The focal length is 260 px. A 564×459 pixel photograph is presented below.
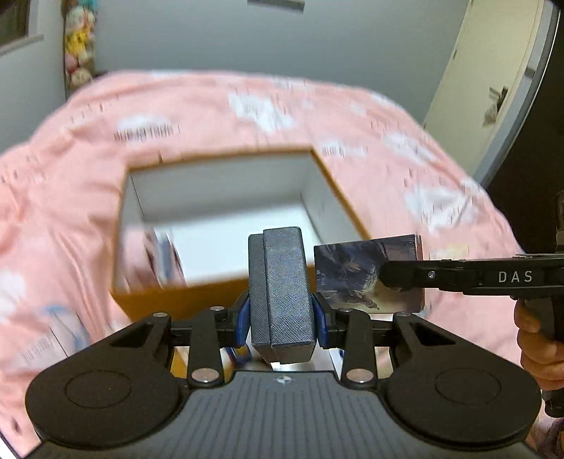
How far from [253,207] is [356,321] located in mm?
388

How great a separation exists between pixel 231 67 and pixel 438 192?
1.848 metres

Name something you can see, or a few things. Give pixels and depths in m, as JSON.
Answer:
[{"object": "dark textured box", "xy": [284, 290], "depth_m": 0.128}, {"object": "pink patterned bedspread", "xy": [247, 113], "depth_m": 0.729}]

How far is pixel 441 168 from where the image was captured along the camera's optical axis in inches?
31.83

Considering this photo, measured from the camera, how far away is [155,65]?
1.537m

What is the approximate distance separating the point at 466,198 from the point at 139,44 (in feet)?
7.273

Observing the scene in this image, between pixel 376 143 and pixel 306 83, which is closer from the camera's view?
pixel 376 143

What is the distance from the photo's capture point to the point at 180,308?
0.258 metres

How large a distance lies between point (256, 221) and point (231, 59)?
1831 mm

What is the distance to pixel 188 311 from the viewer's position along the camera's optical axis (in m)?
0.265

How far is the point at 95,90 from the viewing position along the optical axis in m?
0.739

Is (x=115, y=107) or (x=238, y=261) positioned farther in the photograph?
(x=115, y=107)

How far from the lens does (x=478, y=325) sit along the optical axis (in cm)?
26.2

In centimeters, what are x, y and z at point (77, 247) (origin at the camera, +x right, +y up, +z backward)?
(-27.7, -1.6, -27.5)

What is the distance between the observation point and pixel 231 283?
25.1cm

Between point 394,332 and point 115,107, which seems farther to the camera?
point 115,107

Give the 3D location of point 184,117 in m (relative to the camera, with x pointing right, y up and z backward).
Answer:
(-0.264, 0.317, -0.619)

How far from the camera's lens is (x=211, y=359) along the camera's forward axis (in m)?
0.068
